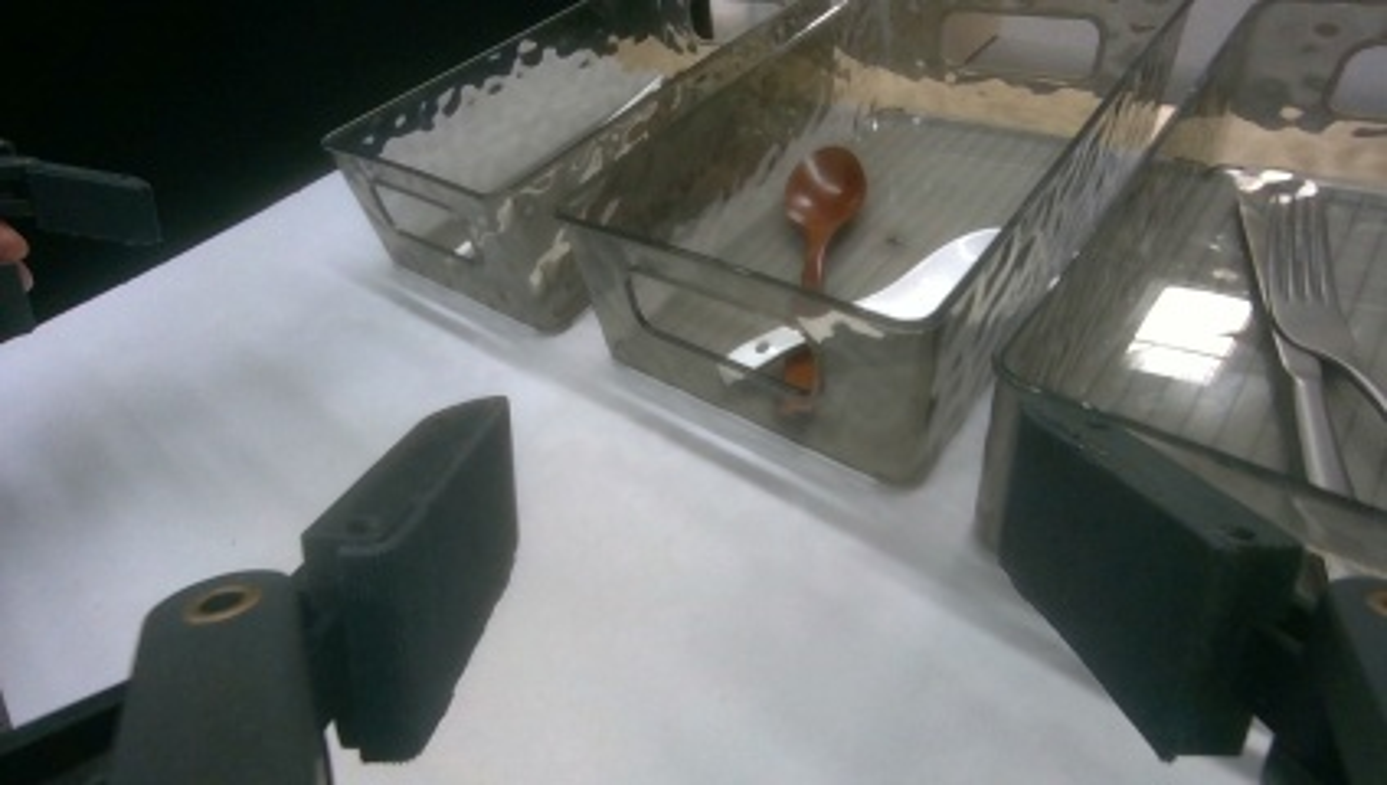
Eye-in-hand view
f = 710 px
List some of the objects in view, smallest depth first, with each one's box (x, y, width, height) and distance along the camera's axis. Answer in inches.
- clear gray plastic bin: [978, 0, 409, 576], 10.8 in
- silver metal fork: [1266, 180, 121, 239], 11.0 in
- white spoon: [720, 229, 278, 154], 11.5 in
- brown wooden spoon: [782, 147, 85, 265], 13.8 in
- clear gray plastic bin: [559, 0, 628, 484], 15.6 in
- clear gray plastic bin: [324, 0, 435, 334], 17.3 in

